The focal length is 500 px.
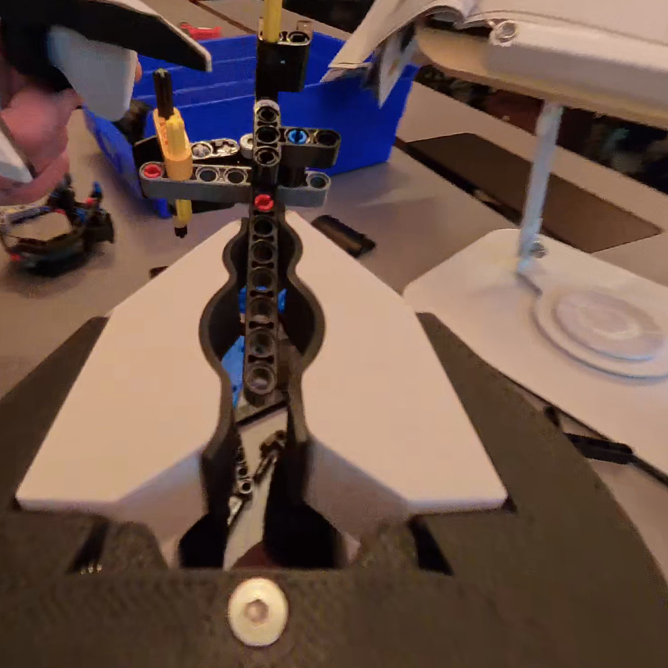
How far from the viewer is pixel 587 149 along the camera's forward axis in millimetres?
2244

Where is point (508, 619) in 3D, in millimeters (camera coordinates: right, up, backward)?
(16, -27, -57)

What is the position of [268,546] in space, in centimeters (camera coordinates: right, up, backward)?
(-3.3, -9.0, -23.2)

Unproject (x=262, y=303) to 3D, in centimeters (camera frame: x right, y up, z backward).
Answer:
(-1.8, 0.8, -11.7)

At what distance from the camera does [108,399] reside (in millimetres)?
75

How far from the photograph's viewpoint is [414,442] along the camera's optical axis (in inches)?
3.00

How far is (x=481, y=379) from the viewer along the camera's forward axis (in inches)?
3.45

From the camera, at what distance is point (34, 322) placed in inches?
12.43

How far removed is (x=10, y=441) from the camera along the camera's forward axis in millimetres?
67

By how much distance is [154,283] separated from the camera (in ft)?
0.320

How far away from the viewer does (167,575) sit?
54 millimetres

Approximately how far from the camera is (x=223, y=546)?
228mm
